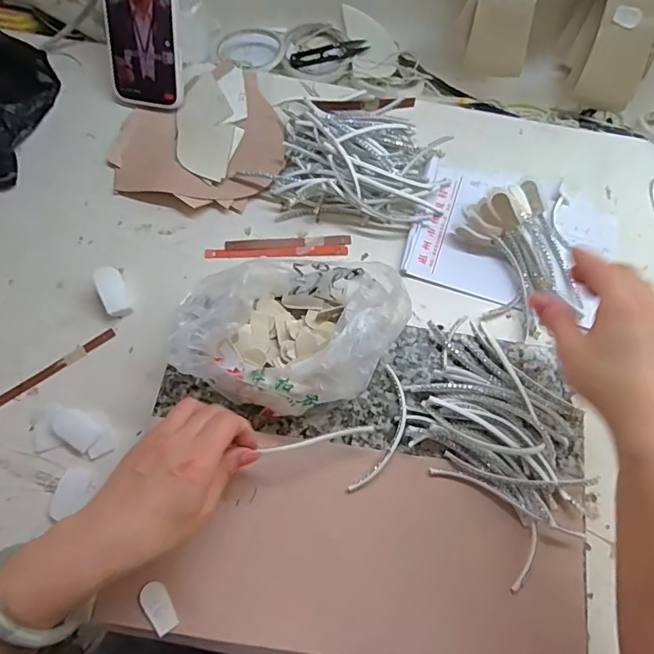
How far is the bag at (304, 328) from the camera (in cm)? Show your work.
Edge pixels: (175, 321), (406, 325)
Actual size: about 19.7 cm
Apparent size = sqrt((406 - 175)^2 + (325 - 321)^2) = 231 px
Focal length: about 470 px
Distance = focal length * actual size / apparent size = 470 * 19.7 / 231 = 40.1 cm
